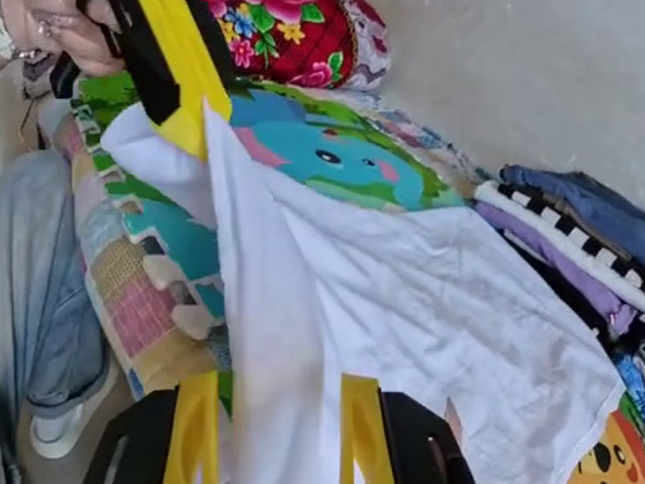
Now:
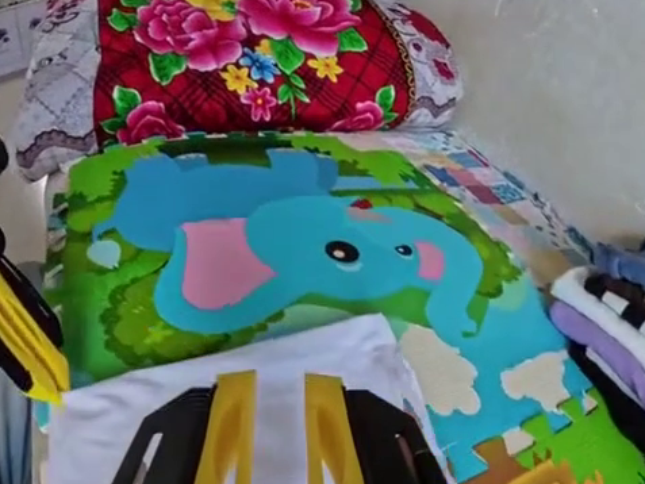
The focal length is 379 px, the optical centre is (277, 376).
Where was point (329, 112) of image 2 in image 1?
[293, 67]
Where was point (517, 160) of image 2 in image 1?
[434, 119]
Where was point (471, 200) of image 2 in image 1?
[402, 143]
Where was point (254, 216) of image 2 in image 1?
[255, 128]
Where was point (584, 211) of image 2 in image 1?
[489, 155]
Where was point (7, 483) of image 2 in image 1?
[21, 359]
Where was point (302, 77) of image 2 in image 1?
[273, 37]
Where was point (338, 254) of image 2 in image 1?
[325, 157]
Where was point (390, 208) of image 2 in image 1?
[350, 138]
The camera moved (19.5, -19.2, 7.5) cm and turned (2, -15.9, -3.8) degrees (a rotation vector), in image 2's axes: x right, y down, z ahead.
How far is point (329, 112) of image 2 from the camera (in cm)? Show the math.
In image 1: (293, 67)
Lens distortion: too large to triangulate
Depth ≈ 68.9 cm
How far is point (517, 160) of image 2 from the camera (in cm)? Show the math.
In image 1: (434, 119)
Lens distortion: too large to triangulate
Depth ≈ 73.8 cm
